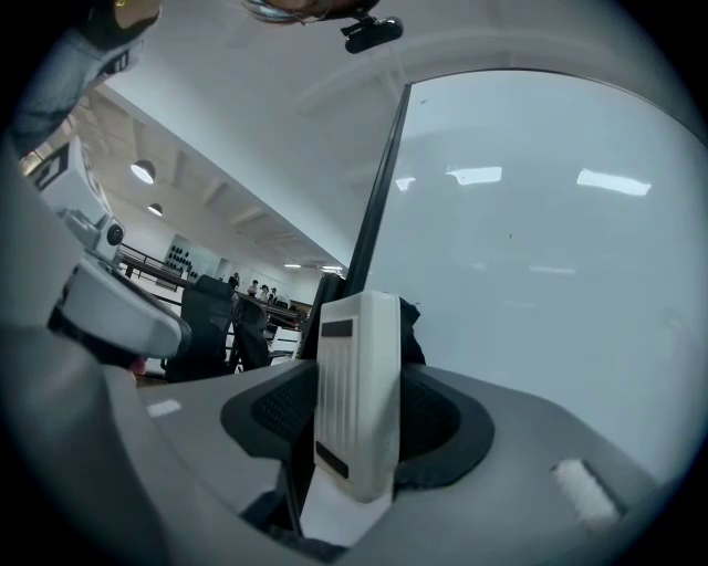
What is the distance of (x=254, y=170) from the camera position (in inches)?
67.56

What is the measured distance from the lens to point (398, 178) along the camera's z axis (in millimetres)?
189

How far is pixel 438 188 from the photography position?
6.66 inches

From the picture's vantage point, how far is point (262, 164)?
1769 mm

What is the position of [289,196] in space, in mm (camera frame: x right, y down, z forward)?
(-992, -1303, 2242)

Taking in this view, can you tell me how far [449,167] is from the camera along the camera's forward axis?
171 millimetres

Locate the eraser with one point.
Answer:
(356,386)

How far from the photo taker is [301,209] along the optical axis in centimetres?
248.1

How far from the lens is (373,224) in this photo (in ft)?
0.573

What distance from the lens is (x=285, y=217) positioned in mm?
2274

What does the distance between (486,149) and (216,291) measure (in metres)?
2.024

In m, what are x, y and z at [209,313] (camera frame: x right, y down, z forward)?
(-1.379, 0.290, 1.268)

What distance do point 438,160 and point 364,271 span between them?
0.182 meters
